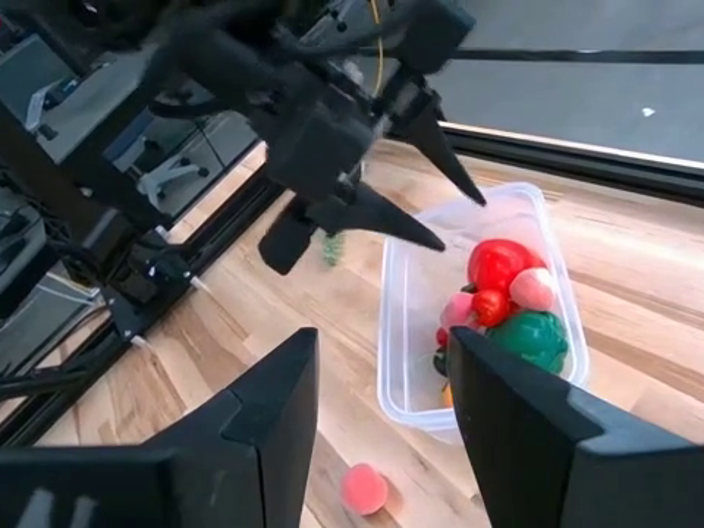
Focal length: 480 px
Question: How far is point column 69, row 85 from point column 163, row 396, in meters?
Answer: approx. 1.369 meters

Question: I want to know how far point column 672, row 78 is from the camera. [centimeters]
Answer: approx. 166.6 centimeters

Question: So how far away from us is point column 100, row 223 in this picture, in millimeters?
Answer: approx. 546 millimeters

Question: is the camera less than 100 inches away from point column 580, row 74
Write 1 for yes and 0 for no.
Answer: 1

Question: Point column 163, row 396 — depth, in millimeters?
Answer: approx. 539 millimeters

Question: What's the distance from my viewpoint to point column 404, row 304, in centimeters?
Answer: approx. 36.2 centimeters

